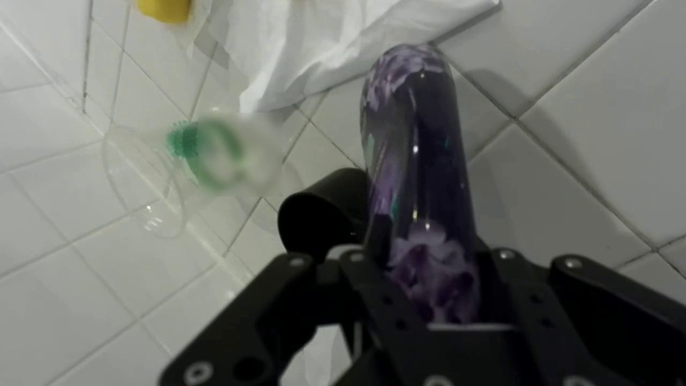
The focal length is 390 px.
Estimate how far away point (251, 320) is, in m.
0.10
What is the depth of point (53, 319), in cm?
37.5
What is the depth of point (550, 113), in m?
0.23
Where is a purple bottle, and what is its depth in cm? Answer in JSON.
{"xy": [420, 200], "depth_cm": 13.8}
